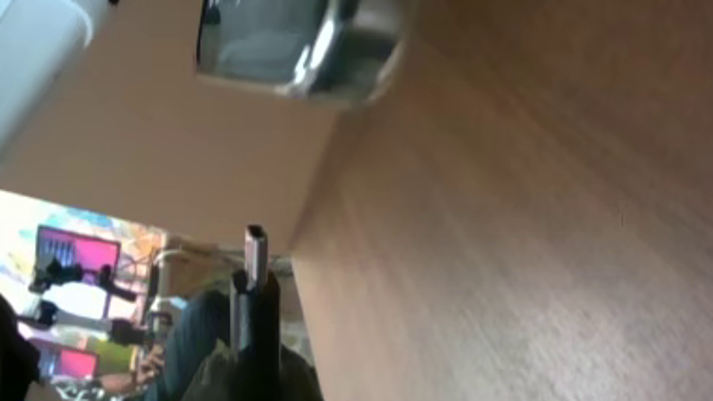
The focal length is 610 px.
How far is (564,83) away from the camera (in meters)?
0.421

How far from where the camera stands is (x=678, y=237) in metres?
0.322

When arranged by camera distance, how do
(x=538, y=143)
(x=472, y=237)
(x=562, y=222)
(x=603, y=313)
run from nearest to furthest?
(x=603, y=313), (x=562, y=222), (x=538, y=143), (x=472, y=237)

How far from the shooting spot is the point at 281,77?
0.047 meters

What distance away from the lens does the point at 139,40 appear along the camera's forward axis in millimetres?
716

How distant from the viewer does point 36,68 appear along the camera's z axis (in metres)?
0.199

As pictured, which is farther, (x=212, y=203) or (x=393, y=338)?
(x=212, y=203)

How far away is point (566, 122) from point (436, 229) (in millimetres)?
157

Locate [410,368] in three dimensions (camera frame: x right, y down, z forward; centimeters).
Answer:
(4.3, 13.9, 52.6)

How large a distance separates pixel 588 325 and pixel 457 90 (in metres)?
0.249

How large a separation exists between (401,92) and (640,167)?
0.334 m

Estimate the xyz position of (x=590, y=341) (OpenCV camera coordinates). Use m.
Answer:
(0.126, 0.077, 0.359)

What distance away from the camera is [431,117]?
0.579 m

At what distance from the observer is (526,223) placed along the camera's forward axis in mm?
427

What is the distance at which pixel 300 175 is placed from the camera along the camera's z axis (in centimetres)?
85.5

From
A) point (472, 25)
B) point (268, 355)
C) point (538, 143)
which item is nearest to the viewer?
point (268, 355)

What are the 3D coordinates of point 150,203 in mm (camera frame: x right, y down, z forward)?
(-291, 4, 828)

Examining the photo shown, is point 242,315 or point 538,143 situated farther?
point 538,143

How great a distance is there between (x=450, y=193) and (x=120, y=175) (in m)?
0.487

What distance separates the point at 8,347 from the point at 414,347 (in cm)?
32.6

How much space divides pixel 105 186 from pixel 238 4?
2.654ft

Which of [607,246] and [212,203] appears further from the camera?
[212,203]

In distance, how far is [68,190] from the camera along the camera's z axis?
798mm
